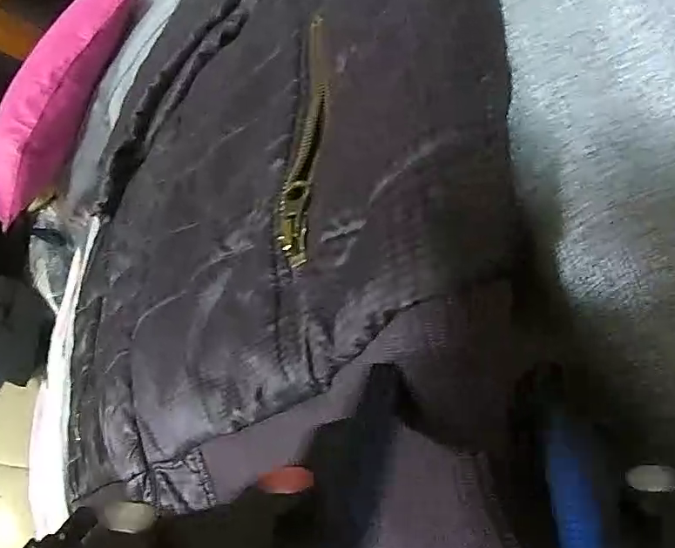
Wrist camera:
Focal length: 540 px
Is the camera more than 4.5in away from the jacket at (279, 145)? (yes/no)
yes
Give me the depth of pixel (557, 34). In inches, please.
Around 5.8in.
Pixel (284, 146) or pixel (385, 399), farther from camera?
Pixel (284, 146) sits farther back.
Compared to pixel (604, 162), how much farther from the lens is pixel (47, 240)? In inches, please.
Roughly 29.1in.
camera to pixel (347, 24) distance pls
In inches, please.
Roughly 8.6in.
How far off is pixel (625, 545) from whoever took this picture? In inches, please.
Approximately 2.5in.
